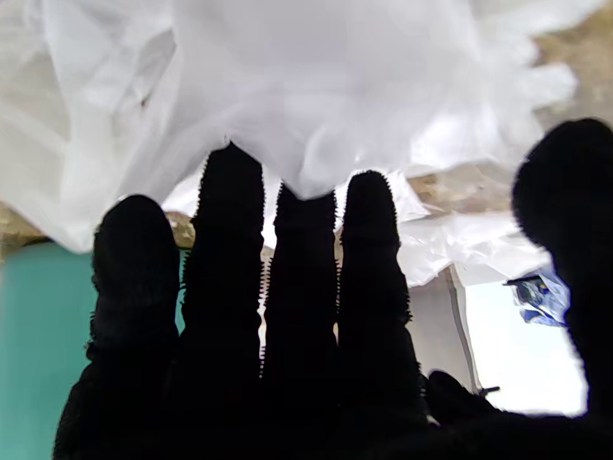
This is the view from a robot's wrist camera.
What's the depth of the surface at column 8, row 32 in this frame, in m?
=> 0.081 m.
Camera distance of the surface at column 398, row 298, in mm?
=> Roughly 101 mm.
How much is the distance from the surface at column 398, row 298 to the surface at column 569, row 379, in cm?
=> It's about 144.5 cm.
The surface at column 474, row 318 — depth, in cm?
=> Roughly 112.7 cm.
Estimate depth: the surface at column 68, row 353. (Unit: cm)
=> Looks like 19.6 cm.
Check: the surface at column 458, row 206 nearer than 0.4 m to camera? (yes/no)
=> yes
